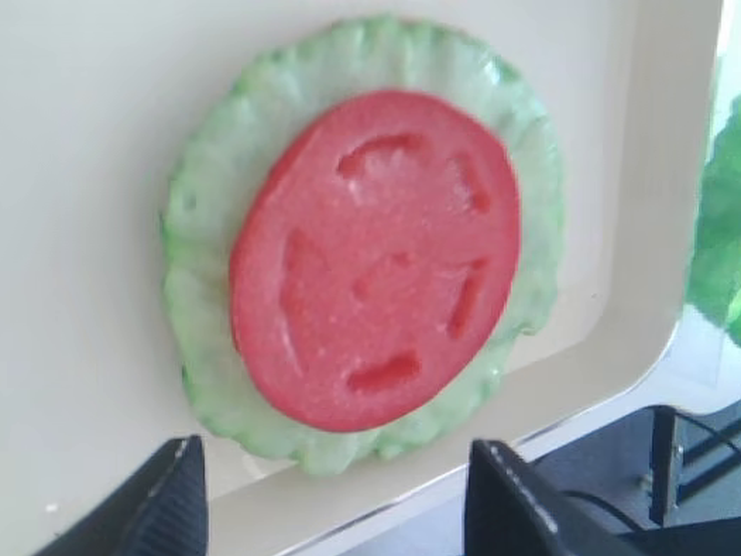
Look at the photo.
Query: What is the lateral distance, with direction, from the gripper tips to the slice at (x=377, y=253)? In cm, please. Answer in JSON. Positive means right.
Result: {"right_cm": 1.0}
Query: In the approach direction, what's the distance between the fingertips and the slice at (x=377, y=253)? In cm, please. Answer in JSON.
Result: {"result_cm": 5.7}
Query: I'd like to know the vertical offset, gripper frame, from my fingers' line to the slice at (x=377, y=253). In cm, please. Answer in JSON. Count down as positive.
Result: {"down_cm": -2.2}
